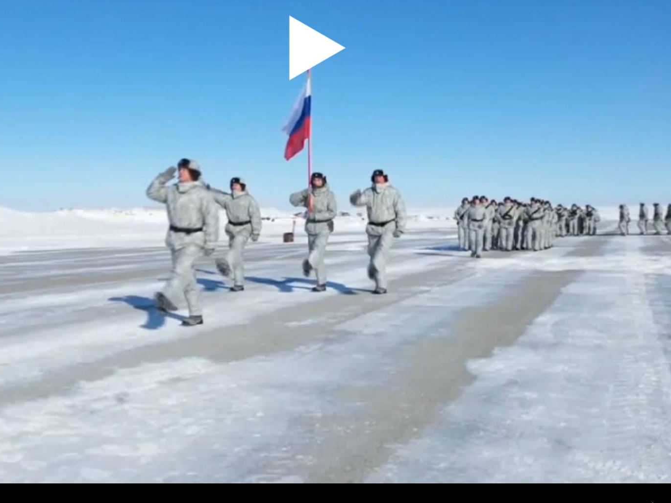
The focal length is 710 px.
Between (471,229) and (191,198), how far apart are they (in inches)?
565

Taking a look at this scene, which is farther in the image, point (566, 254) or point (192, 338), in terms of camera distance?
point (566, 254)

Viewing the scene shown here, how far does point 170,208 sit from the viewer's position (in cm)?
797

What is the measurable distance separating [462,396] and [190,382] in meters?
2.03

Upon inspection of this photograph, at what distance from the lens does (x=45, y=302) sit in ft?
33.8

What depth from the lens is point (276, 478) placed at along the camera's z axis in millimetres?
3518

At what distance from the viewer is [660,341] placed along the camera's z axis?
722cm

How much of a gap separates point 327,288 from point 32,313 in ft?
16.4

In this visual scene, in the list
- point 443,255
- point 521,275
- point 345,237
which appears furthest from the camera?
point 345,237

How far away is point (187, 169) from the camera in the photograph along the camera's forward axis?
789cm

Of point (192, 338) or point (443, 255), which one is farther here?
point (443, 255)

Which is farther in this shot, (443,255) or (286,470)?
(443,255)

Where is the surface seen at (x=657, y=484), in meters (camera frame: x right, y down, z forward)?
(1.53, 1.11, 3.44)

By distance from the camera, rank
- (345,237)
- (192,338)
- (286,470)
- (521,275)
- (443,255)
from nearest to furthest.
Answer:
(286,470) < (192,338) < (521,275) < (443,255) < (345,237)

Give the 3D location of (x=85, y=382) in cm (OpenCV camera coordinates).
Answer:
(-192, 100, 543)

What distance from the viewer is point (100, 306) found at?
986cm

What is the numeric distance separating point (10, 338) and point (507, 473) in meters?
5.63

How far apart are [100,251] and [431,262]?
12388mm

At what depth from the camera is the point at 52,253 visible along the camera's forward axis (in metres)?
23.7

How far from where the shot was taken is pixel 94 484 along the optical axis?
3408 millimetres

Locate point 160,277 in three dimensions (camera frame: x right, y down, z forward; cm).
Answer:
(-356, 53, 1442)

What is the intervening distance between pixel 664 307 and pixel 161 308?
21.7 ft

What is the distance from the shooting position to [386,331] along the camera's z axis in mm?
7840
